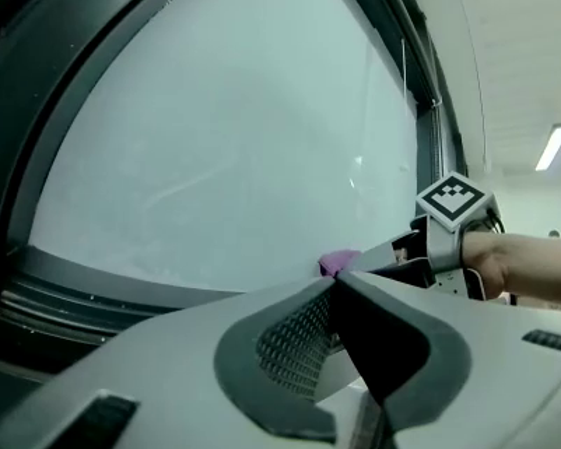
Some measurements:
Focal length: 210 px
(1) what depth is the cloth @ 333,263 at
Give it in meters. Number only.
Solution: 0.292
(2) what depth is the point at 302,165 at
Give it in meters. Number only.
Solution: 0.280
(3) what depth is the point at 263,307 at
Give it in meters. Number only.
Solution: 0.086
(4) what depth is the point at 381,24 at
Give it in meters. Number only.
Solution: 0.380
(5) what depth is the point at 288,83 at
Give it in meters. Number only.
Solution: 0.251
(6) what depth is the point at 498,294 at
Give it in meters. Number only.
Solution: 0.138
